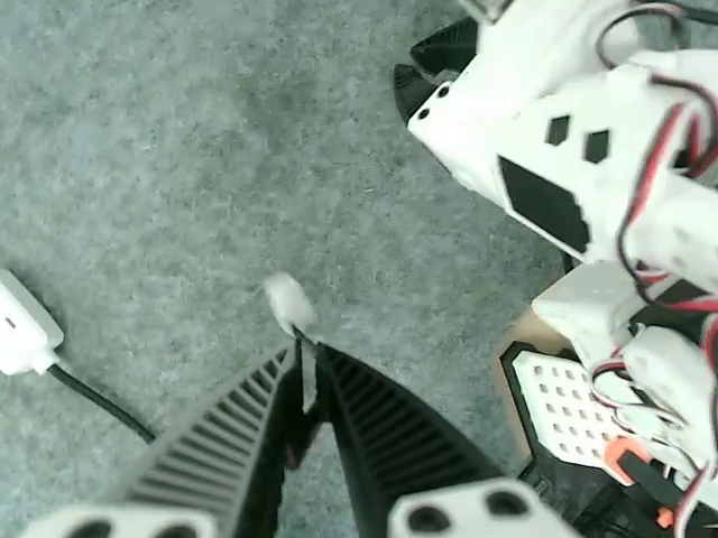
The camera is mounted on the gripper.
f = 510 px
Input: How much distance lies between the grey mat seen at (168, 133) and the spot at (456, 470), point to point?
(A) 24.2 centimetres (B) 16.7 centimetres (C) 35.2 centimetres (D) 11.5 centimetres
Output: A
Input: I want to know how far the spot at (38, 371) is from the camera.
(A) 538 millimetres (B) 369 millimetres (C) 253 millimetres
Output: C
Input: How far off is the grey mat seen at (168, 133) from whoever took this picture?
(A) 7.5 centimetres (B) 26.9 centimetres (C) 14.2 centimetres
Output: B
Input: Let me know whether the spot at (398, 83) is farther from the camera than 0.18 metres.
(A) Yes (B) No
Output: A
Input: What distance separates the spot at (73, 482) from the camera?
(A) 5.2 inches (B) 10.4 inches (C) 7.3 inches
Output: B
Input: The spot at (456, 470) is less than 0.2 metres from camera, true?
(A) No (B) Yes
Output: B
